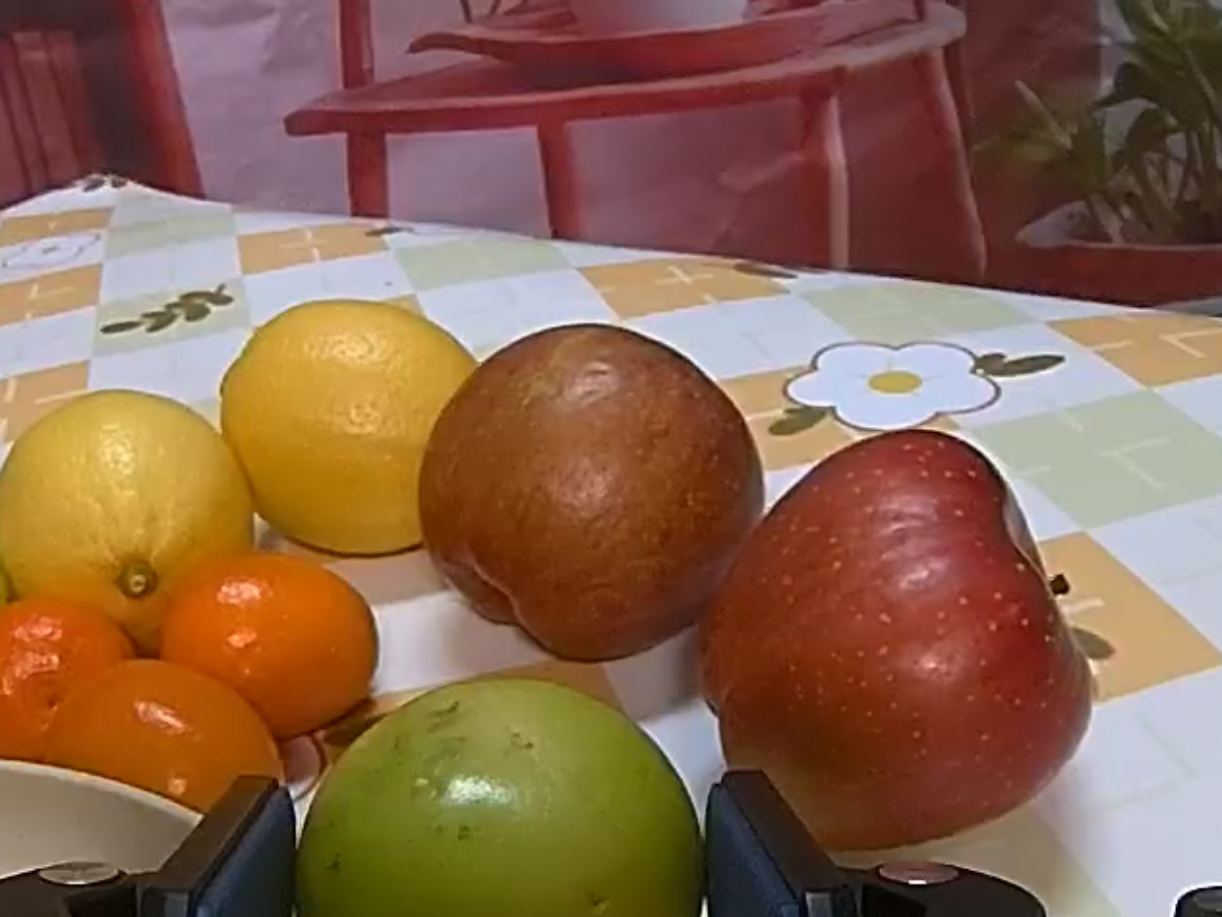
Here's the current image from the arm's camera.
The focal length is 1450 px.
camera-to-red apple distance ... 7.7 inches.
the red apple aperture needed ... 2.1 inches.
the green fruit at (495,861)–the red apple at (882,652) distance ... 3.3 inches.
